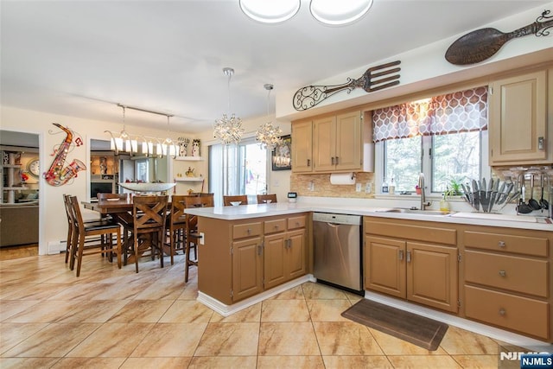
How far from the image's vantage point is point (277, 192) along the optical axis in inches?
175

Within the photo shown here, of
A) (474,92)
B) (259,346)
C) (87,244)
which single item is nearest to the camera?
(259,346)

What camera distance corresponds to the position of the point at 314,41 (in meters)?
2.31

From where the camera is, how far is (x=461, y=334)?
6.69 feet

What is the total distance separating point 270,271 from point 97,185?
6.80 metres

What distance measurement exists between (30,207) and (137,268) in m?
3.54

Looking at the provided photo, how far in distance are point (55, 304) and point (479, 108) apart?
448cm

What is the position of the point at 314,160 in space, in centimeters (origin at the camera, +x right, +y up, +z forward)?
(51, 33, 354)

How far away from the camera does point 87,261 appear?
3.96 meters

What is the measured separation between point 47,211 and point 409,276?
5.55 meters

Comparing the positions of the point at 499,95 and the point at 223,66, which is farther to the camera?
the point at 223,66

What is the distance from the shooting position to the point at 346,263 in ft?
9.09

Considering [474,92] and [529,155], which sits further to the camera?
[474,92]

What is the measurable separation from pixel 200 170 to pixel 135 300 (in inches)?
155

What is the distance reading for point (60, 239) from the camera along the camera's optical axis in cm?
457

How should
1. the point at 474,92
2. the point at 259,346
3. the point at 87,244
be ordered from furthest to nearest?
the point at 87,244 > the point at 474,92 > the point at 259,346

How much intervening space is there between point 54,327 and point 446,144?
158 inches

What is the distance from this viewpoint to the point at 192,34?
2.16 m

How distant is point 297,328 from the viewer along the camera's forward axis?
2117 mm

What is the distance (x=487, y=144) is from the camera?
247 centimetres

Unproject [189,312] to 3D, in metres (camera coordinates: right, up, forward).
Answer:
(-0.80, -1.18, 2.39)

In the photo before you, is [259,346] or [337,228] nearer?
[259,346]

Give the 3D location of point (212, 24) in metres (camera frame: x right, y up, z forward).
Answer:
(-0.50, 1.25, 2.04)
